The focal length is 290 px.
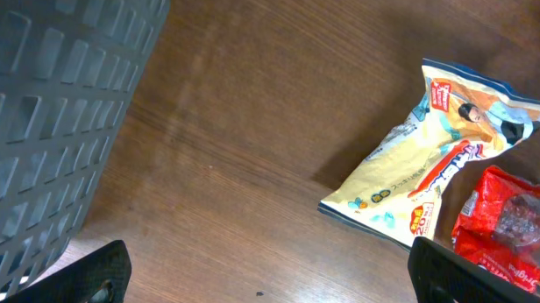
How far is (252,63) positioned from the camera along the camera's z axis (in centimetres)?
30.7

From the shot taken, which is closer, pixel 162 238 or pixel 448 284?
pixel 448 284

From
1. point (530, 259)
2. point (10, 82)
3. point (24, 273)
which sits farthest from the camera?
point (530, 259)

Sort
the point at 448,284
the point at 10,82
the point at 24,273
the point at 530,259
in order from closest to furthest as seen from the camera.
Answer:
the point at 448,284
the point at 10,82
the point at 24,273
the point at 530,259

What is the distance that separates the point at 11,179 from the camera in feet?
0.519

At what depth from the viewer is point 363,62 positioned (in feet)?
1.015

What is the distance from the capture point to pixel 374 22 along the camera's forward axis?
0.305m

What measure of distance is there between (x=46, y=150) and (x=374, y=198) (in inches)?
10.51

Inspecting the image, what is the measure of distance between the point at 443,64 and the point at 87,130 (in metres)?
0.300

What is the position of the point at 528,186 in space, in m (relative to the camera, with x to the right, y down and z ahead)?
(0.276, 0.037, 0.300)

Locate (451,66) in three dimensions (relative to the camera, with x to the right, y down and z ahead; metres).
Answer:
(0.159, -0.074, 0.249)

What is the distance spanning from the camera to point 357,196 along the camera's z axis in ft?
0.932

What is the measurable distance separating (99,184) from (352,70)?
30.8 centimetres

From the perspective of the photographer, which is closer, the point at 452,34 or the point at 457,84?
the point at 457,84

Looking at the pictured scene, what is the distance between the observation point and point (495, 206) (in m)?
0.296

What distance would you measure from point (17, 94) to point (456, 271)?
0.191 metres

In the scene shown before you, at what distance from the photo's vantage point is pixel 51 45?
144 mm

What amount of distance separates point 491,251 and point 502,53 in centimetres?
21.6

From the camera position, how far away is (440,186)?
0.286 meters

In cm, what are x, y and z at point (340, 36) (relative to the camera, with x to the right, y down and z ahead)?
(7.6, -12.4, 30.6)

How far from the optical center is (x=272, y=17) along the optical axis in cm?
30.3

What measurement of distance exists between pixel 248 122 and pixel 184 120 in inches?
2.75
